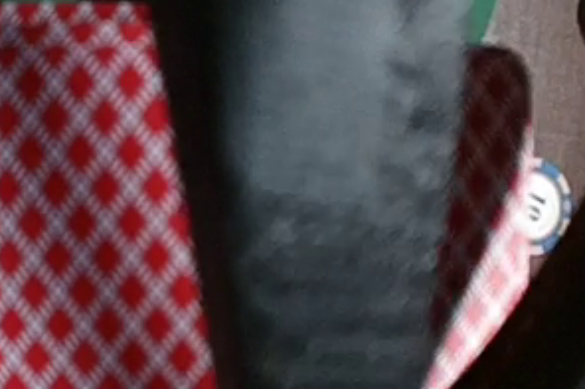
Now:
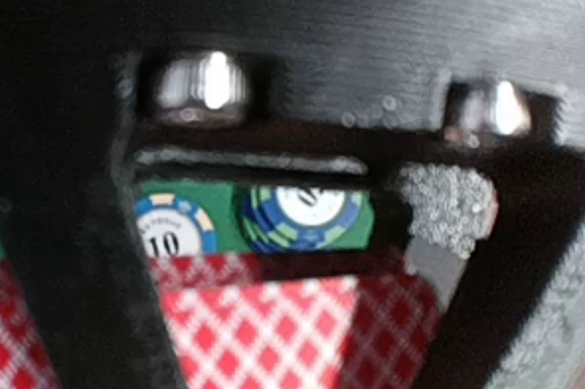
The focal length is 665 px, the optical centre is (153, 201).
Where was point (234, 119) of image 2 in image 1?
moved
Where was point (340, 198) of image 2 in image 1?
hidden
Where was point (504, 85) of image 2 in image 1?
out of view
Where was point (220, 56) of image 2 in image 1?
out of view
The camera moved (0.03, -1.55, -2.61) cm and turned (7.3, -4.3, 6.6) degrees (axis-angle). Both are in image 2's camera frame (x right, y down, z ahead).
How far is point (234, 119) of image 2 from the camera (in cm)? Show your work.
In image 1: it moved, so can't triangulate
Depth by eye ≈ 4.0 cm
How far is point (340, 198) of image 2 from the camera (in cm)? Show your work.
In image 1: hidden, so can't triangulate
Depth by eye ≈ 24.9 cm
